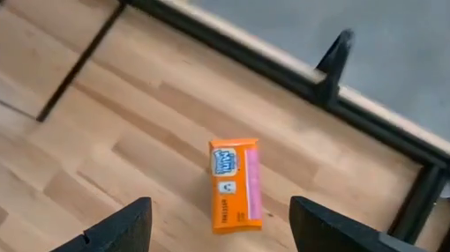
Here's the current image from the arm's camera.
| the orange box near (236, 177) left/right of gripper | Right |
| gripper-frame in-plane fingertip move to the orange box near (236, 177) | 20mm to the right, then 37mm down |
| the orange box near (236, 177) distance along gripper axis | 110mm |
